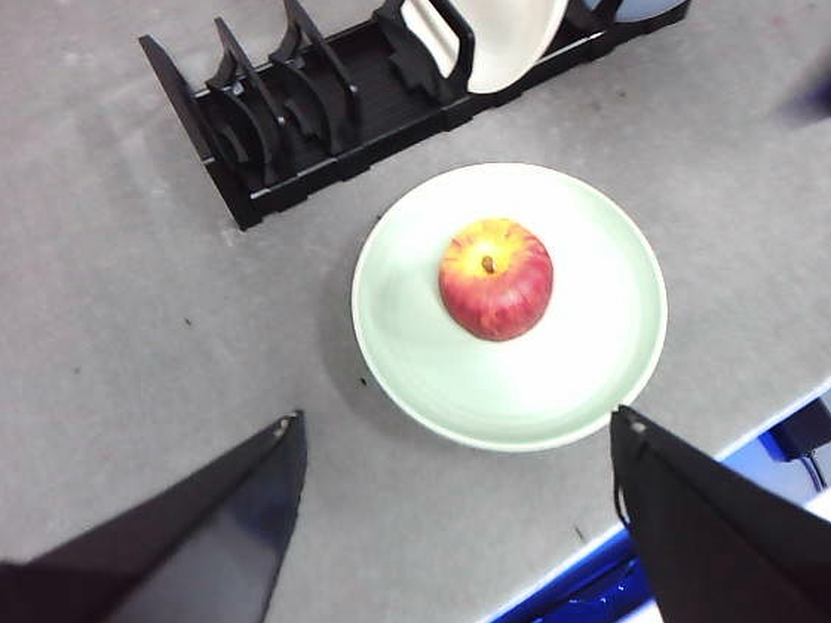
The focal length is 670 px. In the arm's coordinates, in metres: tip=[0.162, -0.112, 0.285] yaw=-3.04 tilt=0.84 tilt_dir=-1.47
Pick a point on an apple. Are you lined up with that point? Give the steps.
Apple: at (494, 279)
Going straight down, the gripper lands at: (461, 572)
Error right in the picture ~ 0.019 m
Error up in the picture ~ 0.150 m
Picture right, in the arm's axes = (cos(yaw), sin(yaw)) = (cos(-3.04), sin(-3.04)) = (-0.995, -0.101)
Picture up, in the arm's axes = (-sin(yaw), cos(yaw)) = (0.101, -0.995)
Move = error right * picture right + error up * picture up = 0.019 * (-0.995, -0.101) + 0.150 * (0.101, -0.995) = (-0.004, -0.151) m
New position = tip + move = (0.162, -0.112) + (-0.004, -0.151) = (0.158, -0.263) m
Distance to move = sqrt((-0.004)**2 + (-0.151)**2) = 0.151 m
Lined up (within 0.02 m)? 0.151 >= 0.02, so no
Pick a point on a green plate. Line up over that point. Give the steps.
Green plate: at (569, 368)
Going straight down, the gripper lands at: (461, 572)
Error right in the picture ~ 0.068 m
Error up in the picture ~ 0.118 m
Picture right, in the arm's axes = (cos(yaw), sin(yaw)) = (cos(-3.04), sin(-3.04)) = (-0.995, -0.101)
Picture up, in the arm's axes = (-sin(yaw), cos(yaw)) = (0.101, -0.995)
Move = error right * picture right + error up * picture up = 0.068 * (-0.995, -0.101) + 0.118 * (0.101, -0.995) = (-0.056, -0.124) m
New position = tip + move = (0.162, -0.112) + (-0.056, -0.124) = (0.106, -0.236) m
Distance to move = sqrt((-0.056)**2 + (-0.124)**2) = 0.136 m
Lined up to begin with (within 0.02 m)? 0.136 >= 0.02, so no
